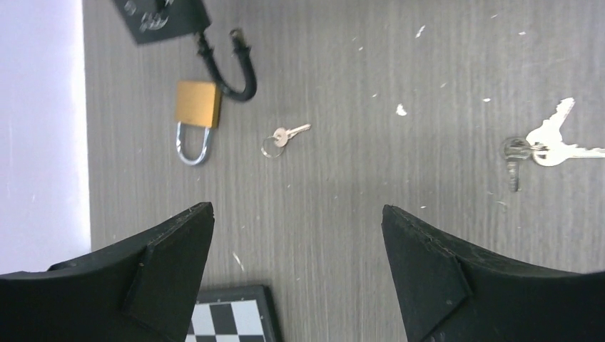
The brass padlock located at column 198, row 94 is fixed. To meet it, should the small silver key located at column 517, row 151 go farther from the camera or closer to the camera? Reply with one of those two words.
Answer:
farther
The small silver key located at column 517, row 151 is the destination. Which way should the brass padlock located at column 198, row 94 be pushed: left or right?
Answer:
right
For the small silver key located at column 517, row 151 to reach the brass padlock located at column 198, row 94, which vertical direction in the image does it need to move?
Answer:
up
